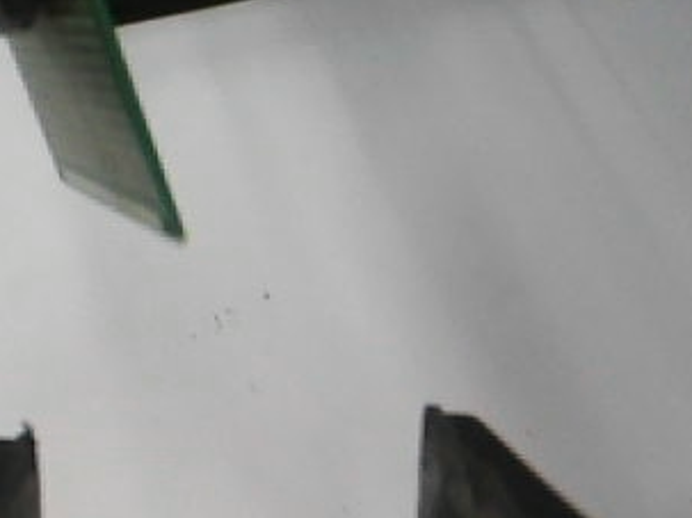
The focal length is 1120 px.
* **dist the point at (x=243, y=115) to the point at (x=649, y=140) (cm):** 13.6
* **the point at (x=636, y=430) depth value (cm):** 33.4
* **d(the point at (x=636, y=430), the point at (x=234, y=316)) (cm):** 11.8
* **the point at (x=311, y=222) → the point at (x=316, y=363) length (cm):** 4.9
* **which nearer the point at (x=649, y=140) vs the point at (x=234, y=316):** point at (x=234, y=316)
* **the point at (x=316, y=363) depth estimate (cm):** 32.9
* **camera depth of the point at (x=243, y=115) (cm):** 37.1
